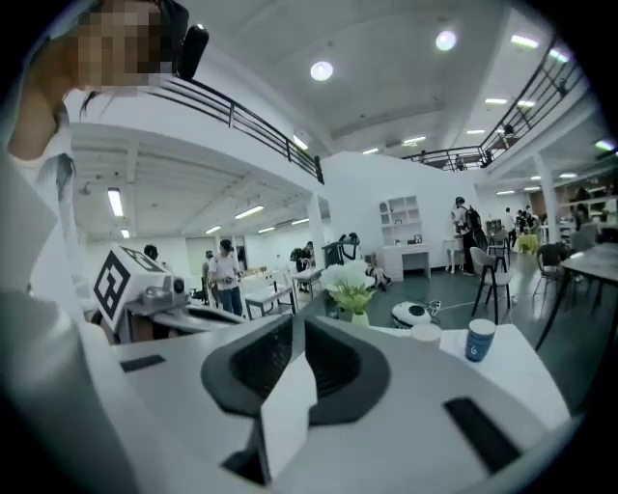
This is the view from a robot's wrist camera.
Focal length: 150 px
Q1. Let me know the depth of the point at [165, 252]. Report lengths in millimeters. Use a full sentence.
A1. The point at [165, 252] lies at roughly 4085 millimeters from the camera.

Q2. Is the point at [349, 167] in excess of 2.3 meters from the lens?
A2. yes

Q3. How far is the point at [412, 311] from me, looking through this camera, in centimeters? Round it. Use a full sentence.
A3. The distance between the lens and the point at [412, 311] is 125 centimeters.

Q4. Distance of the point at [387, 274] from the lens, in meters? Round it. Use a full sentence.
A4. The point at [387, 274] appears at a camera distance of 2.95 meters.

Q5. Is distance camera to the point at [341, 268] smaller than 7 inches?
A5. no

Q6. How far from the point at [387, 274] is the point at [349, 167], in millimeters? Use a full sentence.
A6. The segment joining the point at [349, 167] and the point at [387, 274] has a length of 2908 millimeters.

